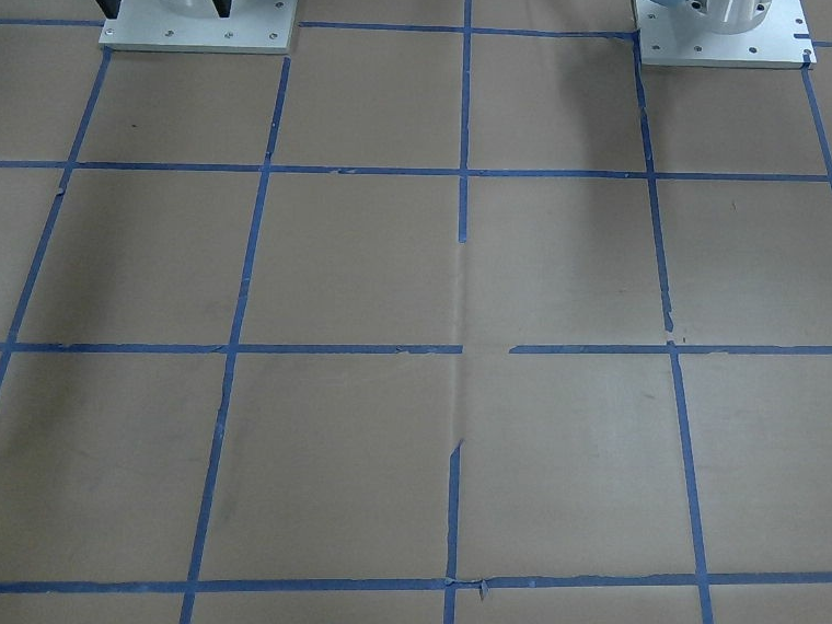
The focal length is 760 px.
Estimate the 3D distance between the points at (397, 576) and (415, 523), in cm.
5.0
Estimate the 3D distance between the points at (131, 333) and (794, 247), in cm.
77.8
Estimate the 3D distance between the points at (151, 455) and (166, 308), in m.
0.167
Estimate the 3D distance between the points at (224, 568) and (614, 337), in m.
0.460
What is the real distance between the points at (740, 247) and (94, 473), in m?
0.754
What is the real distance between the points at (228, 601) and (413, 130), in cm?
57.4
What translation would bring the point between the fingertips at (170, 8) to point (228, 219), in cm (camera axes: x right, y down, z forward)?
-6.3, 16.8, 28.8
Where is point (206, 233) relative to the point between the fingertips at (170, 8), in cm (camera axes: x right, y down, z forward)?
-8.6, 18.5, 28.1
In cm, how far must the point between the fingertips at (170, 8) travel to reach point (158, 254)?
36.6
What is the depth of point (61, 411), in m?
0.799
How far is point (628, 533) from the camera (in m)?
0.766
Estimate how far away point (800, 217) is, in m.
0.960
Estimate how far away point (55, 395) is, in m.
0.806
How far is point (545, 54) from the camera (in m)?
1.081
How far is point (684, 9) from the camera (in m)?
1.096
